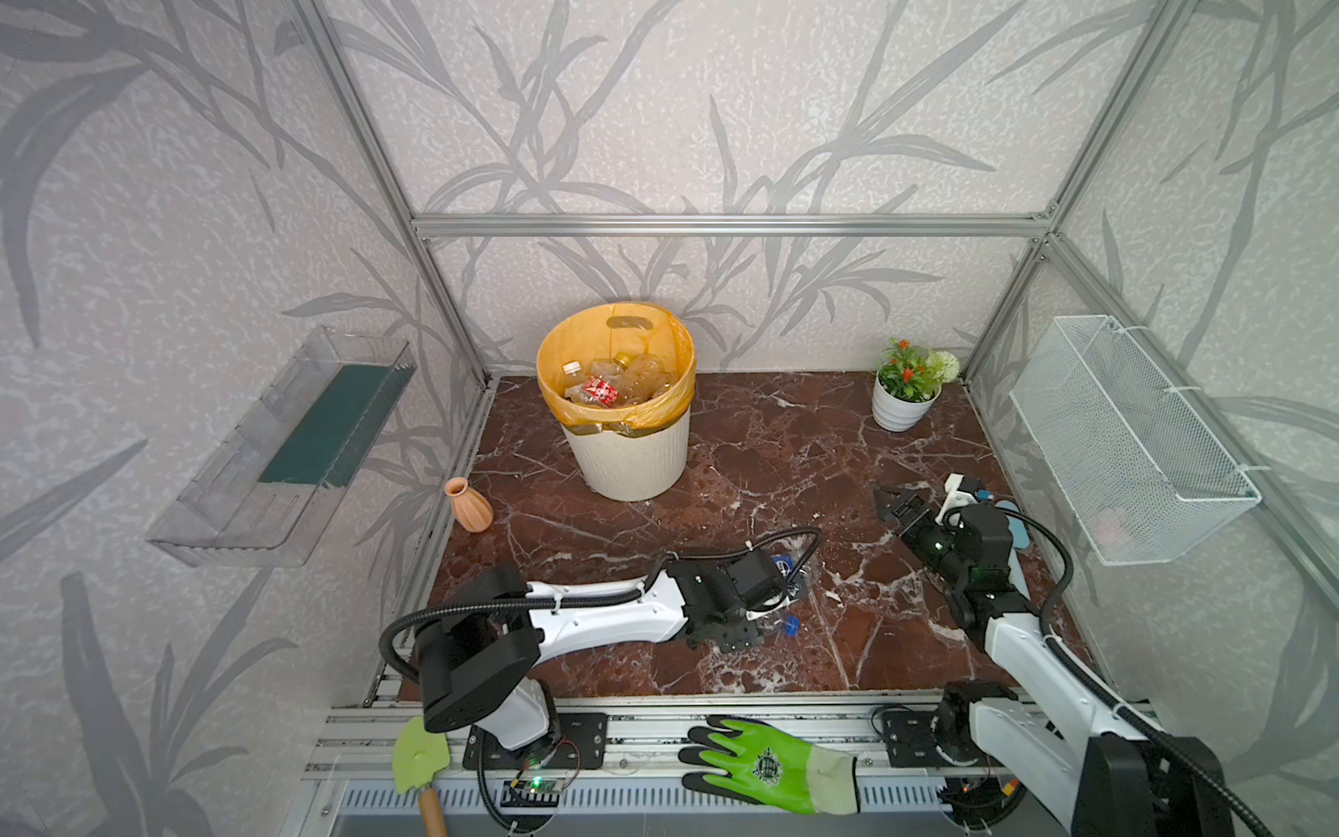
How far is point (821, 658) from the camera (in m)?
0.829
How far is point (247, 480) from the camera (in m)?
0.640
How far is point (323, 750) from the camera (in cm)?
75.4
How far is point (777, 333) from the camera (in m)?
1.193
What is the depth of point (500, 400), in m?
1.189
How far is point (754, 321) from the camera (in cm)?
116.6
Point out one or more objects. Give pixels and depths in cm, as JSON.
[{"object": "white wire mesh basket", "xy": [1161, 493], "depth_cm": 61.7}, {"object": "green black work glove", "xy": [750, 762], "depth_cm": 71.5}, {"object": "potted plant red flowers", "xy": [910, 379], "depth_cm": 101.6}, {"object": "white ribbed trash bin", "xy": [629, 466], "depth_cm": 90.5}, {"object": "terracotta ribbed vase", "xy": [468, 507], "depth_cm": 90.6}]
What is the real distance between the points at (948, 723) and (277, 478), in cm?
92.3
